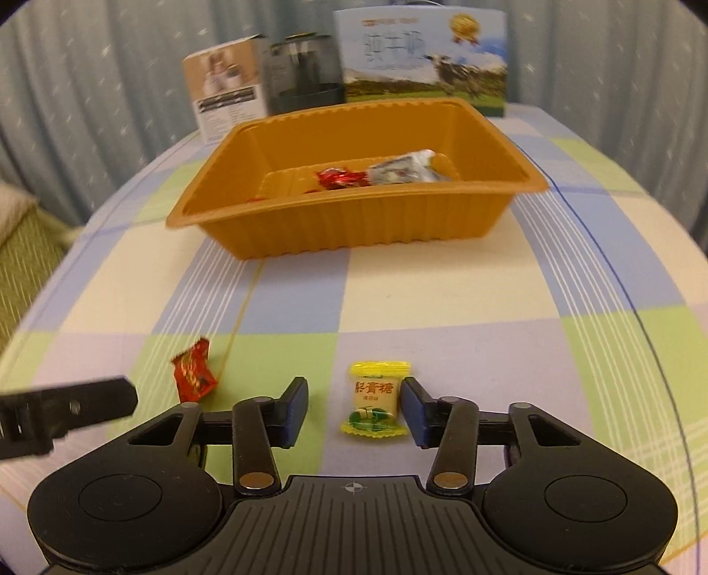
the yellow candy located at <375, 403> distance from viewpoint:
15 centimeters.
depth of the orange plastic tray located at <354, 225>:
23 centimeters.
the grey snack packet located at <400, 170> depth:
26 centimeters.
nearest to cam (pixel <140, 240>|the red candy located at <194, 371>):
The red candy located at <194, 371>.
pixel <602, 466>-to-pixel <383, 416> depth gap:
10 centimeters.
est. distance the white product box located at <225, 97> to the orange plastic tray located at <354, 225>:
44 centimeters.
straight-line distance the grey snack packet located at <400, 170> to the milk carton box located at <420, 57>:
32 centimeters.
